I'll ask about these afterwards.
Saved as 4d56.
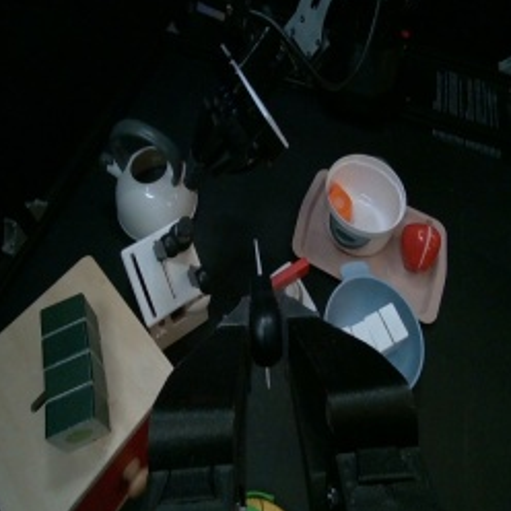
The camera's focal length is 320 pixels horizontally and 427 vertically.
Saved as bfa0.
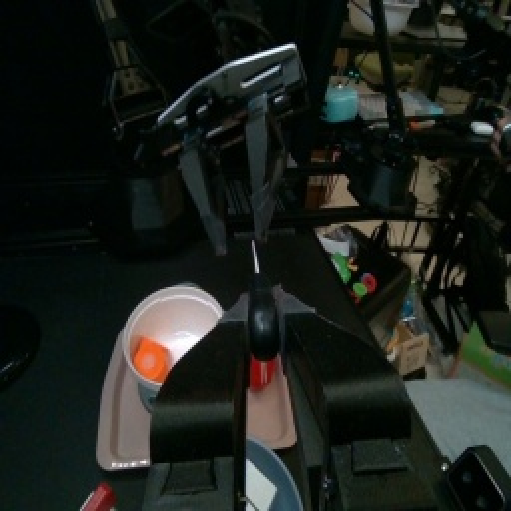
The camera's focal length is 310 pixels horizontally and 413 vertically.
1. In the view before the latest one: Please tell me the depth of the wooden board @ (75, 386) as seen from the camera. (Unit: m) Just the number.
0.232
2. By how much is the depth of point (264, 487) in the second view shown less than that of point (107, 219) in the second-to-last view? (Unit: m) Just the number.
0.225
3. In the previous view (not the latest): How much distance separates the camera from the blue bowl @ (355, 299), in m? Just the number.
0.414
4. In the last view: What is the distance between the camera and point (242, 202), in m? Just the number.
0.654
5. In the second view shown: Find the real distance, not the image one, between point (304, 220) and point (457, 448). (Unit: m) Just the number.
0.405
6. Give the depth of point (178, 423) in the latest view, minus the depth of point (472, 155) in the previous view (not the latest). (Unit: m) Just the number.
-0.503
